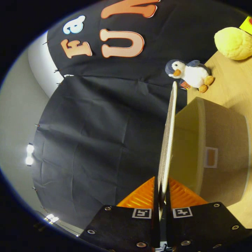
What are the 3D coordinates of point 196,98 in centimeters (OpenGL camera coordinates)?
(13.6, 6.7, -19.3)

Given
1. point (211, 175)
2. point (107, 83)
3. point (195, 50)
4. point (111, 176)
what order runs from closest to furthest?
point (211, 175) → point (195, 50) → point (111, 176) → point (107, 83)

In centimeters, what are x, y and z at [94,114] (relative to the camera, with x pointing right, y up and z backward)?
(-27.9, 11.9, -98.3)

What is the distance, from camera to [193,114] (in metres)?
0.25

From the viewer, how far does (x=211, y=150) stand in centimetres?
14.5

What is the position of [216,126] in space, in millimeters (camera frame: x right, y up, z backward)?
(161, 1, -162)

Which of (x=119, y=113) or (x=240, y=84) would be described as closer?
(x=240, y=84)

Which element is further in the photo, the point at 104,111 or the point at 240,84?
the point at 104,111

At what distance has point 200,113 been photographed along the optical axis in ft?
0.57

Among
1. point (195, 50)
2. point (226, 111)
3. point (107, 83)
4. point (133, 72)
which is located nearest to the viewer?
point (226, 111)

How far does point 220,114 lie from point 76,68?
1.27 m

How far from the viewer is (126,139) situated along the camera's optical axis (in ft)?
2.84

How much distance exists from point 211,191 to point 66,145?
1.07 m

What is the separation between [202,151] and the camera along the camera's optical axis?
145 mm

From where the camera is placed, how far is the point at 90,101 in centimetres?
102.8

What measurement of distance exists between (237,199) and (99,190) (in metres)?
0.90

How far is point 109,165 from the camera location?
0.82 m

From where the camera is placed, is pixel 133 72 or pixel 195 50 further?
pixel 133 72

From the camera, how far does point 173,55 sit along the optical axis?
22.31 inches

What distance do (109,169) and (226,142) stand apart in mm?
809

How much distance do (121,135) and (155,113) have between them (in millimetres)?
338

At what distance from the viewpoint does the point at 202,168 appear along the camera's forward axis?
13.6 cm

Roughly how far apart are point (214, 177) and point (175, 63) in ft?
1.59
